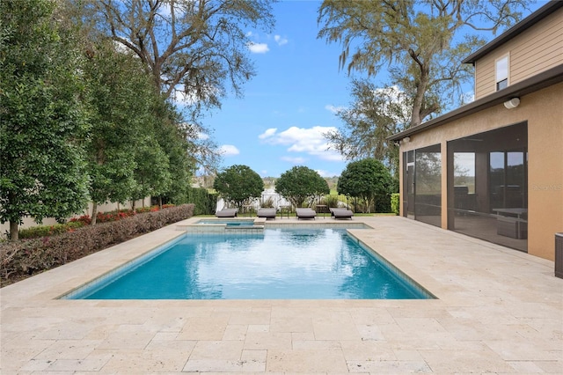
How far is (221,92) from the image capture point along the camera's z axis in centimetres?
1978

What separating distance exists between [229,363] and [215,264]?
5.26 metres

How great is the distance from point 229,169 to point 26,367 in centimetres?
1630

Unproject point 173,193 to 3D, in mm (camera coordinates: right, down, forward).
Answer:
(-4687, 249, 15688)

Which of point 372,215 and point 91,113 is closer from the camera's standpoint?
point 91,113

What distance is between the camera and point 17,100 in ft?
19.0

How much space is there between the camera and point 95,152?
31.9ft

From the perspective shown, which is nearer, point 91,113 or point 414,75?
point 91,113

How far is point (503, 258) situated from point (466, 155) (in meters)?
3.83

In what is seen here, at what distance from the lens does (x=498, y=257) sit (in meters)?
7.25

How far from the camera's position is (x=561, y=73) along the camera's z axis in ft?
19.2

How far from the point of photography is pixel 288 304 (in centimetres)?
460

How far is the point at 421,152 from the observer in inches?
531

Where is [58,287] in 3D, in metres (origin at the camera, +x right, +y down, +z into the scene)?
(-3.32, 1.49, 5.37)

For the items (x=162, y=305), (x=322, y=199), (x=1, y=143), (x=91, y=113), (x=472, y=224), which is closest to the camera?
(x=162, y=305)

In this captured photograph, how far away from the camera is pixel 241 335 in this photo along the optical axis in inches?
142

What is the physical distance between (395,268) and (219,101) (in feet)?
51.6

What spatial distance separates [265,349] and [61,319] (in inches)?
98.4

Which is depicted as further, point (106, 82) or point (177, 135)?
point (177, 135)

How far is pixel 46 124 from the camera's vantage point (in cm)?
617

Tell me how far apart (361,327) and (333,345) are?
58 cm

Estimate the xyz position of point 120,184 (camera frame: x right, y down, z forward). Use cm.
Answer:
(-412, -8, 926)

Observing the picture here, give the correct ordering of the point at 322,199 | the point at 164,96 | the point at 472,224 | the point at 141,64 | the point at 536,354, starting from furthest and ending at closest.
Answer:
the point at 322,199 → the point at 164,96 → the point at 141,64 → the point at 472,224 → the point at 536,354
